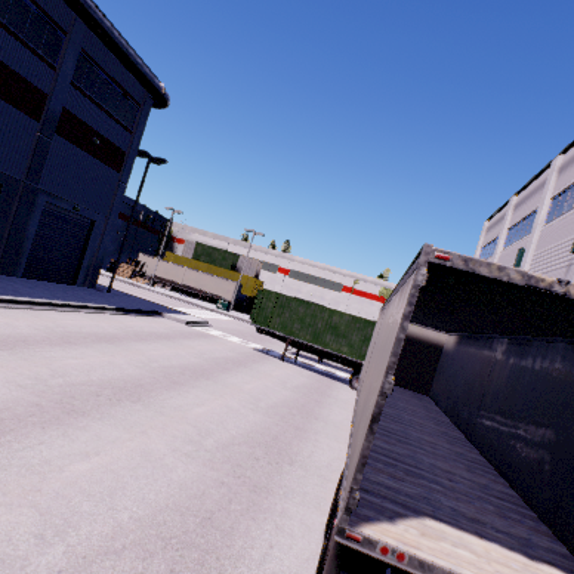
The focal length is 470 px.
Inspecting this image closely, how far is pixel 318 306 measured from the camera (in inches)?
1023

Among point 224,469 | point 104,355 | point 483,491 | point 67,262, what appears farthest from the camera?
point 67,262

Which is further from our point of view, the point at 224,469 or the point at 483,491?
the point at 224,469

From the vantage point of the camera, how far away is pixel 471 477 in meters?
7.95

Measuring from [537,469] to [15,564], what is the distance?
7.01m

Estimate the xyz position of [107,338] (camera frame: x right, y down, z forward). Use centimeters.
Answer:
(-667, 190, 1696)

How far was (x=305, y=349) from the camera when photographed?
26.2 meters

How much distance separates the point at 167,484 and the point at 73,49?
79.6 feet

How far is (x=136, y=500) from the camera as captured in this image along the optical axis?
20.5 feet

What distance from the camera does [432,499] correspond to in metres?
6.10

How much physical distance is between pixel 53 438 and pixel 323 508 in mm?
4611

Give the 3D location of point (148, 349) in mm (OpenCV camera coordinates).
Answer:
(-5206, 2365, 17260)

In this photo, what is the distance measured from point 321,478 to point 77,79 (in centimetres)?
2468

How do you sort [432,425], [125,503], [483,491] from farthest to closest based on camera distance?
[432,425] > [483,491] > [125,503]

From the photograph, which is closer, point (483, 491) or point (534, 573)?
point (534, 573)

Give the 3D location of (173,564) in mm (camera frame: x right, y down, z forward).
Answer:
(-1278, 3101, 5164)

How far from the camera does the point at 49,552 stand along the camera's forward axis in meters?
4.64

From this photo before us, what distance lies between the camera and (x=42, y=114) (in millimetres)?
23035

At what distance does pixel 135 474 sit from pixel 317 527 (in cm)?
291

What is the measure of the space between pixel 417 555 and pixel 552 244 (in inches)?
913

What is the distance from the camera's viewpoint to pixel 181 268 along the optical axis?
6543 cm

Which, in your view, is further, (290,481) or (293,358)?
(293,358)

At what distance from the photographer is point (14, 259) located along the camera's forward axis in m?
23.6
